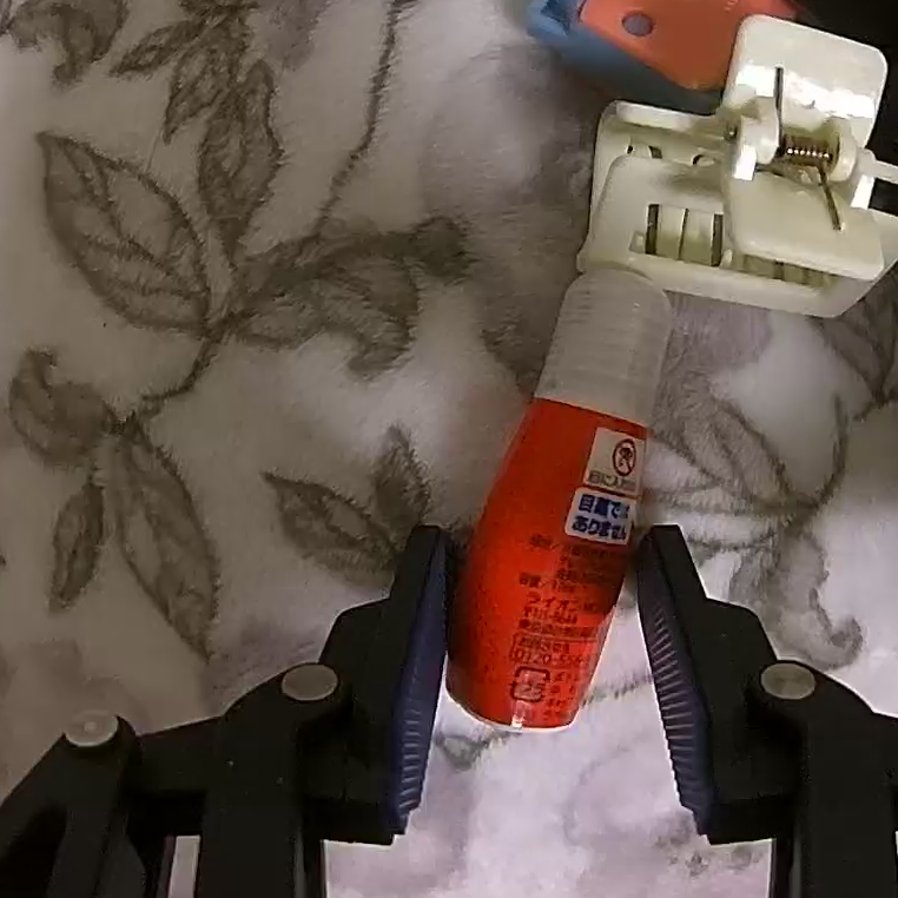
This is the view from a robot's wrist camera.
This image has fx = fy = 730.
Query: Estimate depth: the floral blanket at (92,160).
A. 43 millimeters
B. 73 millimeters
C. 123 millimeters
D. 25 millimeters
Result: C.
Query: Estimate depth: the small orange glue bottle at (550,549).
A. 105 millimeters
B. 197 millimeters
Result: A.
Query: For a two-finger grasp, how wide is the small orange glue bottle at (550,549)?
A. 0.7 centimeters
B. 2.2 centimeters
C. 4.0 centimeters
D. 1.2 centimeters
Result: B.
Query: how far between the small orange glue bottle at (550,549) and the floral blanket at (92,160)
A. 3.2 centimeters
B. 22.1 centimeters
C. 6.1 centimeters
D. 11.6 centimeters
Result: D.
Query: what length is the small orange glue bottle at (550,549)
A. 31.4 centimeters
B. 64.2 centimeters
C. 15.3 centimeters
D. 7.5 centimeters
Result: D.
